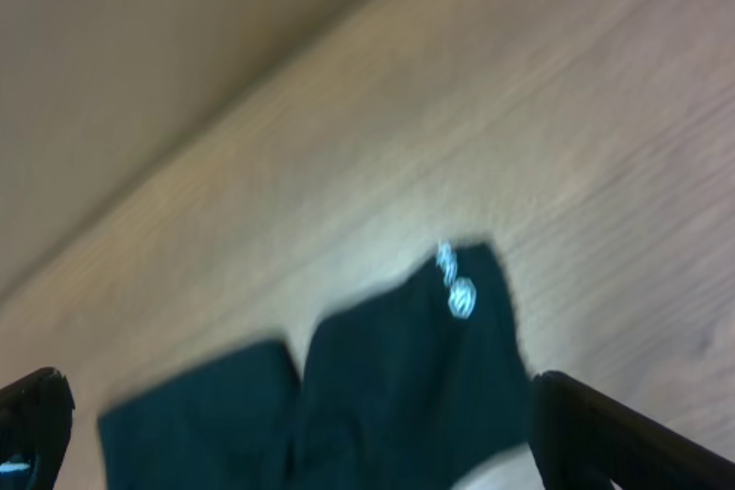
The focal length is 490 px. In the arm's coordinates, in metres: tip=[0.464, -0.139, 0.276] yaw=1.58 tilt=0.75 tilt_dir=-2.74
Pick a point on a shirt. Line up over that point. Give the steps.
Shirt: pixel (406, 391)
Going straight down, the gripper lands at: (427, 361)
Offset right in the image ≈ -0.015 m
Offset up in the image ≈ -0.022 m
Image right, in the arm's axes = (cos(yaw), sin(yaw)) = (cos(1.58), sin(1.58)) = (-0.009, 1.000)
Image up, in the arm's axes = (-sin(yaw), cos(yaw)) = (-1.000, -0.009)
Move = offset right × image right + offset up × image up = -0.015 × (-0.009, 1.000) + (-0.022) × (-1.000, -0.009) = (0.022, -0.015) m
Goal = tip + move = (0.464, -0.139) + (0.022, -0.015) = (0.486, -0.154) m
Distance to move = √(0.022² + (-0.015)²) = 0.027 m
Lined up to begin with (within 0.02 m)? 0.027 ≥ 0.02, so no
